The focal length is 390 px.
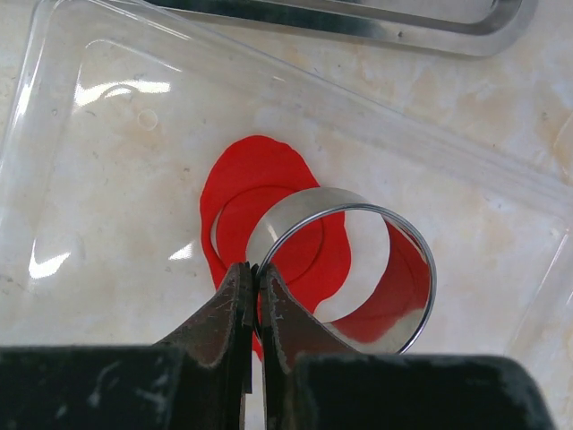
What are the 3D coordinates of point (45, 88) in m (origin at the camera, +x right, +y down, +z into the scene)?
(-0.122, -0.064, 0.188)

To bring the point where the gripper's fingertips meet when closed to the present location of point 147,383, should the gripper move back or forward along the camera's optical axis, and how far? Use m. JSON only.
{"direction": "back", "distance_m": 0.117}

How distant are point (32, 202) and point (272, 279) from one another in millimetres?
154

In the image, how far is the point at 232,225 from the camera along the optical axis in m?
0.23

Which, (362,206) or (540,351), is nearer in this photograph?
(362,206)

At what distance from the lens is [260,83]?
215 mm

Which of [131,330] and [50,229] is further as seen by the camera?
[131,330]

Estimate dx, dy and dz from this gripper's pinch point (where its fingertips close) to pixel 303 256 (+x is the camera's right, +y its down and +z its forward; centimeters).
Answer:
(2.1, 0.4, 9.3)

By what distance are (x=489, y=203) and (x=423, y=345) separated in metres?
0.11

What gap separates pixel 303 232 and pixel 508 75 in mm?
167

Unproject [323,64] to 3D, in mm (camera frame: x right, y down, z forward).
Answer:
(21, -86, 222)

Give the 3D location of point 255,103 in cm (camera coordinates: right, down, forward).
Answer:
(-1.8, -6.2, 21.7)

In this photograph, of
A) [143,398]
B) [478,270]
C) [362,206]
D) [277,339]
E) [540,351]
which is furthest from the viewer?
[540,351]

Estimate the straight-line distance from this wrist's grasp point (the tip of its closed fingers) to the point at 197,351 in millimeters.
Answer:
78

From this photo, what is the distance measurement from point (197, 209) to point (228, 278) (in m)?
0.10

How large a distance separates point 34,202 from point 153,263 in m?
0.07

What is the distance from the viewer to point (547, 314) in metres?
0.31

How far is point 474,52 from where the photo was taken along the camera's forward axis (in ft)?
0.78

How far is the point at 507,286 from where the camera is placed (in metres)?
0.30

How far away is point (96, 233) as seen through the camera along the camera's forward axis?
0.690 feet

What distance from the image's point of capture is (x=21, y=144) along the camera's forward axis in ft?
0.62

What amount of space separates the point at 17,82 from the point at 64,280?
10.7 centimetres

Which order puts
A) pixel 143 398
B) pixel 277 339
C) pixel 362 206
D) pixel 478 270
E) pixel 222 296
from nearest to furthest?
1. pixel 143 398
2. pixel 277 339
3. pixel 222 296
4. pixel 362 206
5. pixel 478 270

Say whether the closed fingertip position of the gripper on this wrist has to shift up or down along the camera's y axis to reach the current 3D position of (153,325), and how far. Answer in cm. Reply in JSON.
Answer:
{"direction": "down", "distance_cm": 4.6}

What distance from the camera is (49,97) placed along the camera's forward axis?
18.9 centimetres

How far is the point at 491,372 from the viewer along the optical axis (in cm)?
3.4

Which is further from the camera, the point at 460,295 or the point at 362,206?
the point at 460,295
